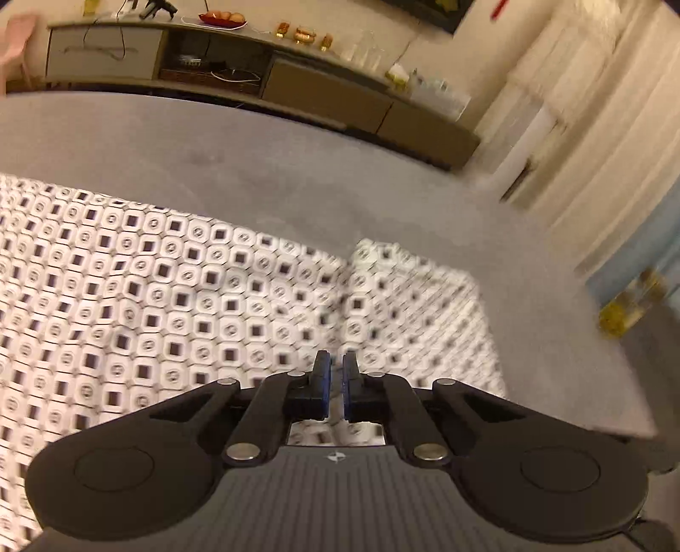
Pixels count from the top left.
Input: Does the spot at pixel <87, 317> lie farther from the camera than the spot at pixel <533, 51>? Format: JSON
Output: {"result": false}
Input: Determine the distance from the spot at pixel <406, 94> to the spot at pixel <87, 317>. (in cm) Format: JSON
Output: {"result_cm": 165.5}
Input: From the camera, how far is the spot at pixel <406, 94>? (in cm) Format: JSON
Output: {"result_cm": 136.2}
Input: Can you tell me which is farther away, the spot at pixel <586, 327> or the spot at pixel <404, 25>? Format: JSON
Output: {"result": "spot at pixel <404, 25>"}
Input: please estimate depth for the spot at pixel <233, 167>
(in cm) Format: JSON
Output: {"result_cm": 25.7}
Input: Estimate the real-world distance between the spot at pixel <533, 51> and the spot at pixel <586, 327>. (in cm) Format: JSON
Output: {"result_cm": 174.1}
